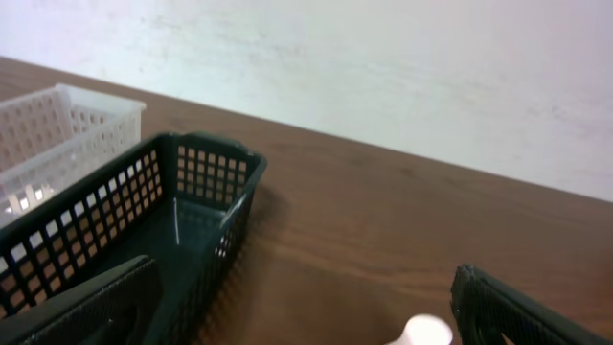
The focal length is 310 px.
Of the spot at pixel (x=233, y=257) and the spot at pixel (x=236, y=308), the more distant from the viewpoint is the spot at pixel (x=233, y=257).
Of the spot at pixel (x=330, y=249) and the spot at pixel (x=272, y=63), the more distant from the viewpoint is the spot at pixel (x=272, y=63).
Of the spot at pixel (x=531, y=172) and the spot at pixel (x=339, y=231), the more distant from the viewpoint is the spot at pixel (x=531, y=172).
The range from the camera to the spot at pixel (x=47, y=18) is 61.9 cm.
